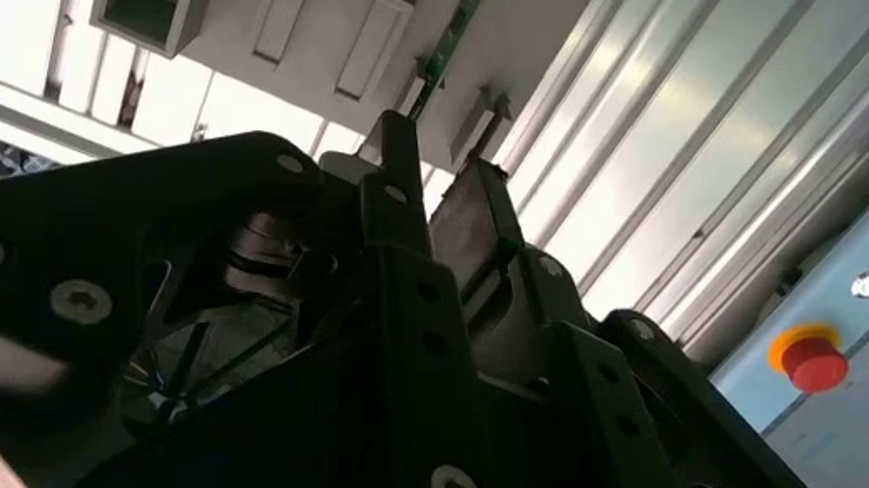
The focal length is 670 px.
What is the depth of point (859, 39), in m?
0.314
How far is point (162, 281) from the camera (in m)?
0.095
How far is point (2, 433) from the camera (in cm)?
6.6
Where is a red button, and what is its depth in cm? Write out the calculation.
Location: (816, 368)
Endpoints: (793, 345), (836, 387)
Span in pixels = sqrt((836 - 793)^2 + (387 - 345)^2) = 60 px
True span ≈ 3.1 cm
Distance from the camera = focal length * true span / span in pixels = 670 * 3.1 / 60 = 34.6 cm
